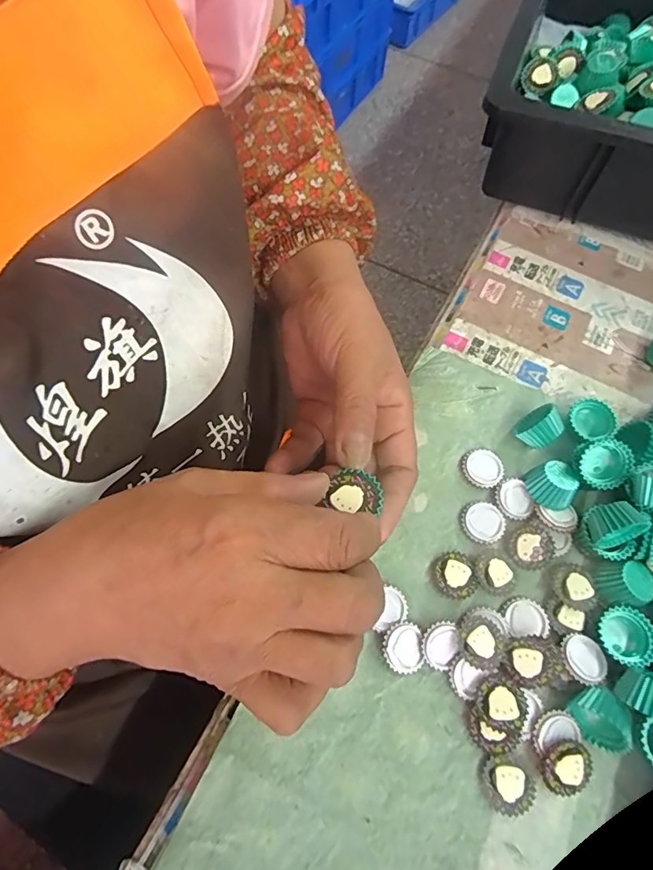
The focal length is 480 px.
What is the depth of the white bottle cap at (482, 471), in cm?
33.1
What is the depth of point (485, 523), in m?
0.314
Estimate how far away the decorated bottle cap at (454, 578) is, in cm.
30.2
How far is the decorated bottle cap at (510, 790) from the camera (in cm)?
25.9
